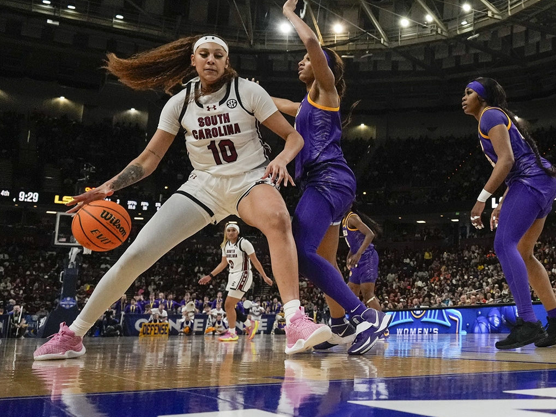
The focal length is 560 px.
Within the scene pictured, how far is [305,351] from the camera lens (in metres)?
3.80

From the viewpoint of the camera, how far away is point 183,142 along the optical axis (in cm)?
2846

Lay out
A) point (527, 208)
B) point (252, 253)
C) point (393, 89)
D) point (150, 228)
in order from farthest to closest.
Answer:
point (393, 89) > point (252, 253) > point (527, 208) > point (150, 228)

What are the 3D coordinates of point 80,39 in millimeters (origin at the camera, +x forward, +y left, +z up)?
(23978, 8342, 7163)

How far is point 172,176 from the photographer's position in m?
27.3

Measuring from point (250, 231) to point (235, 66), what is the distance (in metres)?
8.29

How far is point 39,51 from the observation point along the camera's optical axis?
2469cm

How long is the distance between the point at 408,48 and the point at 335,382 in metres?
21.4

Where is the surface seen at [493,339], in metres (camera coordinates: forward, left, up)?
(6.54, -2.54, -1.55)

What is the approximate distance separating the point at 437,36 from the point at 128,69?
19.1 m

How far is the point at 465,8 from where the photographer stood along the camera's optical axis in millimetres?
18208

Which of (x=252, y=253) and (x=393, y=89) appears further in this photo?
(x=393, y=89)

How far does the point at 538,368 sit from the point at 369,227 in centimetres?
432

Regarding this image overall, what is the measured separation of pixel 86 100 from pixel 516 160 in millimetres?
27135

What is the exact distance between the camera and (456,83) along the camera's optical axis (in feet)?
84.4

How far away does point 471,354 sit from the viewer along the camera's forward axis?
11.0ft

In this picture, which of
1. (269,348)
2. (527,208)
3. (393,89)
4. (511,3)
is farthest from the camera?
(393,89)

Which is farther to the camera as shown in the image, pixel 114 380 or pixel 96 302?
pixel 96 302

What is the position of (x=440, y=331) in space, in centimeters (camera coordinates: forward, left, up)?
(1361, -398, -301)

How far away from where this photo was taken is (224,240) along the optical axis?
30.1 feet

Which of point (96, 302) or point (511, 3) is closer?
point (96, 302)

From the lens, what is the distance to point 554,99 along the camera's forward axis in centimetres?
2587

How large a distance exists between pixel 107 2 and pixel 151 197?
8.42 metres
